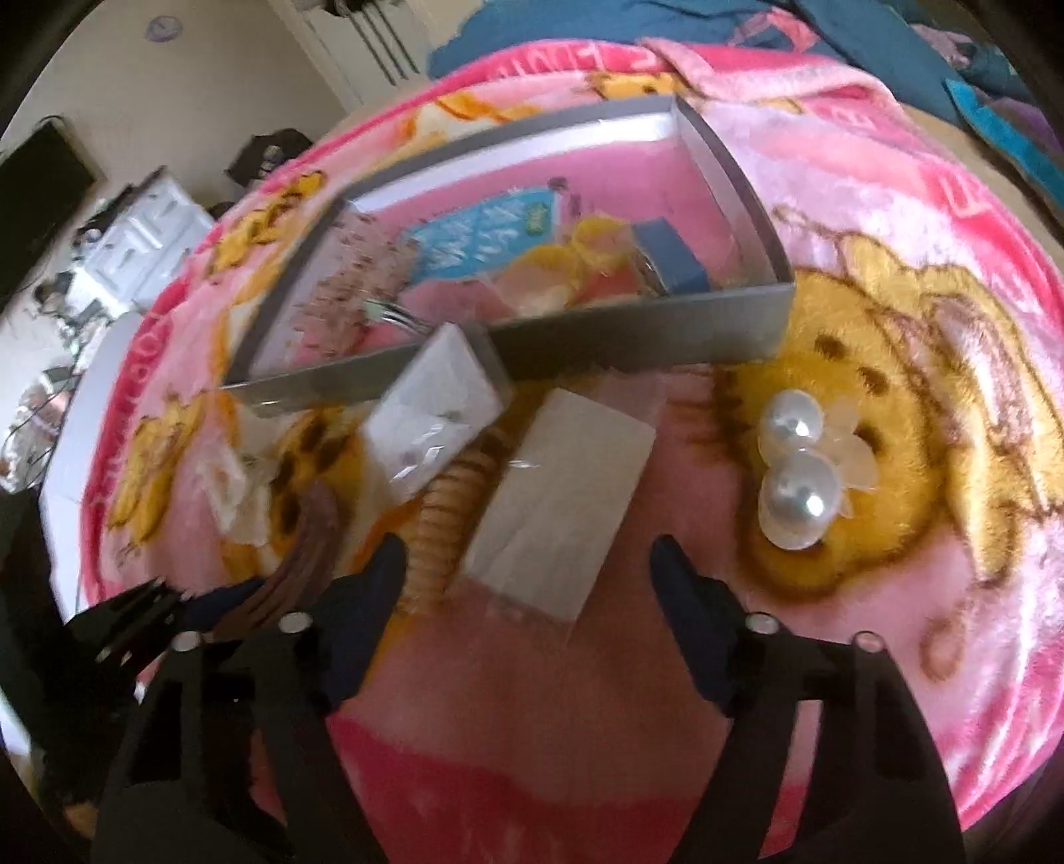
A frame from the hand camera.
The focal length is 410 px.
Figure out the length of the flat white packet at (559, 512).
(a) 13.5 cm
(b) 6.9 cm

(b)

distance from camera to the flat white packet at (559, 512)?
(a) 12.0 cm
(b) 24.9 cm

(a)

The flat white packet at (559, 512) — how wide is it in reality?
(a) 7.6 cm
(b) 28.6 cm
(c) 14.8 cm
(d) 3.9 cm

(d)

